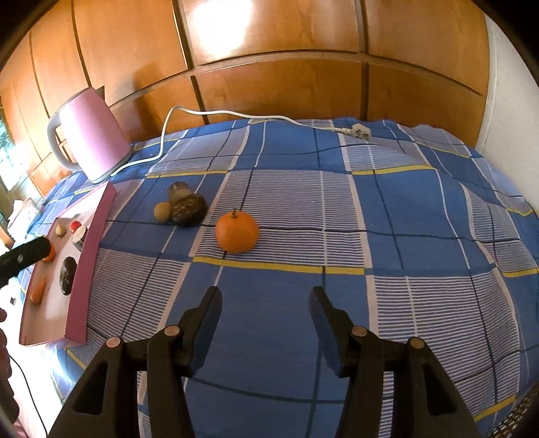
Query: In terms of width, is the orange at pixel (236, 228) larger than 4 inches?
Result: No.
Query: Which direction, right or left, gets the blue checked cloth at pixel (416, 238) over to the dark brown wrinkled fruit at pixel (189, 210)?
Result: Left.
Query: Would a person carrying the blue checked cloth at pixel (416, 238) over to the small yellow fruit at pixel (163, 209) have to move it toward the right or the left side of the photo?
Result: Left.
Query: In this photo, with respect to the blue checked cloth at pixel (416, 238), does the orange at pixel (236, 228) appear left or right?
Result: Left.
